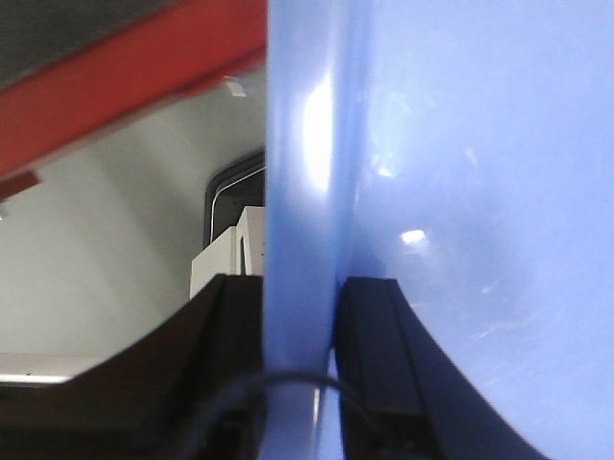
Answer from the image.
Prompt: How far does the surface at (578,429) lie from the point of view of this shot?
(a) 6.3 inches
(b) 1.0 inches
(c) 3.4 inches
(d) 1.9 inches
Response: (a)

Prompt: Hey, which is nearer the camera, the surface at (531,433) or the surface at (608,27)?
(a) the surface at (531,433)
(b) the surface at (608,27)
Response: (b)

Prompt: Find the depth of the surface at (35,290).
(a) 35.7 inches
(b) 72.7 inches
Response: (a)

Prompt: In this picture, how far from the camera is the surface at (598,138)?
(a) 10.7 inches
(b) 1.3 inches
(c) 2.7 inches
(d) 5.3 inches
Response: (d)

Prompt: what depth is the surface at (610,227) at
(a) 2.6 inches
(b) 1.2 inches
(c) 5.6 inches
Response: (c)

